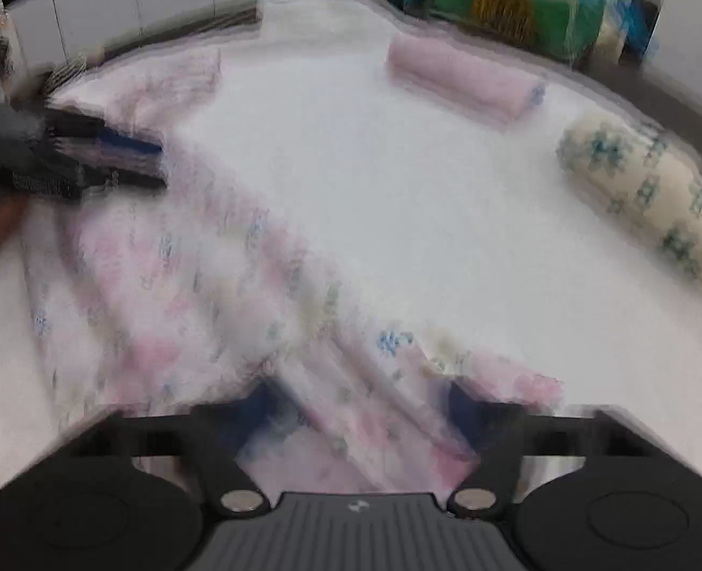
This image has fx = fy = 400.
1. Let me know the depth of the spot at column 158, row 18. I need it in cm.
147.4 cm.
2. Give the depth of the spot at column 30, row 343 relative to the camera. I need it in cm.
17.5 cm.
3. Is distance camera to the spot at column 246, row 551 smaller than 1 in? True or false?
False.
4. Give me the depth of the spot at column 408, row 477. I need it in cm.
12.6 cm.
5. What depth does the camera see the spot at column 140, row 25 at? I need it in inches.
56.8 in.
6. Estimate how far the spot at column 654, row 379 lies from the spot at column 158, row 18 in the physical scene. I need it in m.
2.199 m.
